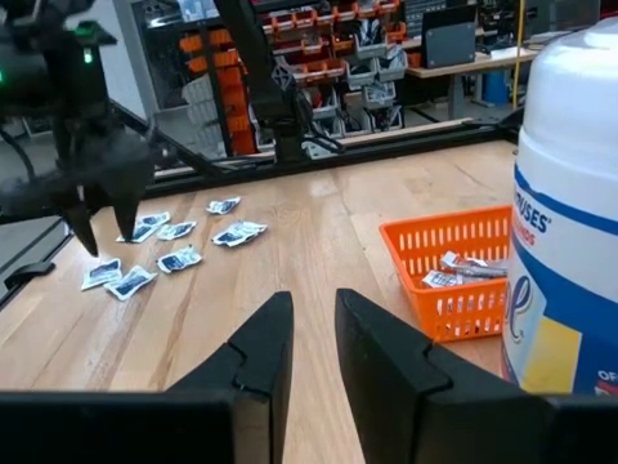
**what is distance of the point at x=22, y=356 to the camera
(A) 36.4 centimeters
(B) 77.7 centimeters**
A

**Give me the range from the camera to the point at x=303, y=168.
(A) 73.8 centimeters
(B) 37.9 centimeters**
A

**quick q: the point at x=348, y=411 farther from cam than the point at x=554, y=404?
(A) No
(B) Yes**
B

**How do the point at x=359, y=48 and the point at x=112, y=355 compare, which is closer to the camera?
(A) the point at x=359, y=48
(B) the point at x=112, y=355**
B

**Judge whether the point at x=406, y=357 lies more than 10 centimeters away from the camera.
(A) No
(B) Yes**
A

**How far is it from the point at x=406, y=357 over to the point at x=22, y=356?
(A) 42.1 centimeters
(B) 19.8 centimeters
(C) 4.4 centimeters
(D) 9.3 centimeters**
A

